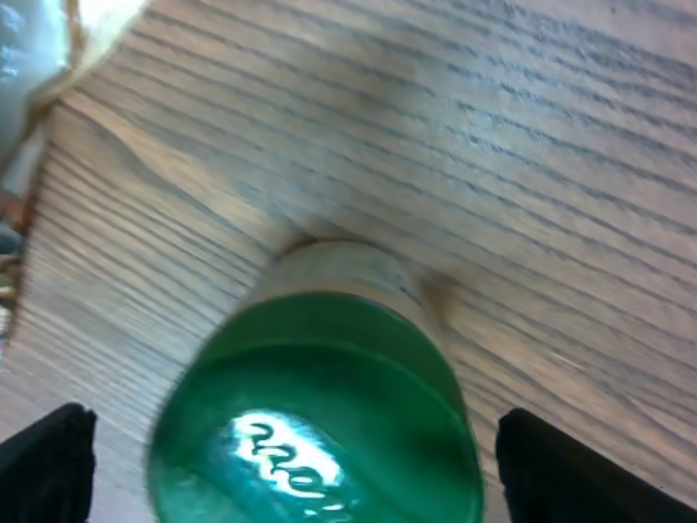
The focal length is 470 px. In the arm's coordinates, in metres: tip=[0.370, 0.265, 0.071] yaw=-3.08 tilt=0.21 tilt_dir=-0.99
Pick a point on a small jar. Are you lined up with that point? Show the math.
Small jar: at (312, 422)
Spot straight below the gripper: (307, 431)
Gap right in the picture ≈ 0.003 m
Gap up in the picture ≈ 0.011 m
Picture right, in the arm's axes = (cos(yaw), sin(yaw)) = (cos(-3.08), sin(-3.08)) = (-0.998, -0.062)
Picture up, in the arm's axes = (-sin(yaw), cos(yaw)) = (0.062, -0.998)
Move = gap right * picture right + gap up * picture up = 0.003 * (-0.998, -0.062) + 0.011 * (0.062, -0.998) = (-0.002, -0.011) m
Target = tip + move = (0.370, 0.265) + (-0.002, -0.011) = (0.368, 0.254) m
Distance to move = sqrt((-0.002)^2 + (-0.011)^2) = 0.011 m
Lined up (within 0.02 m)? 0.011 < 0.02, so yes
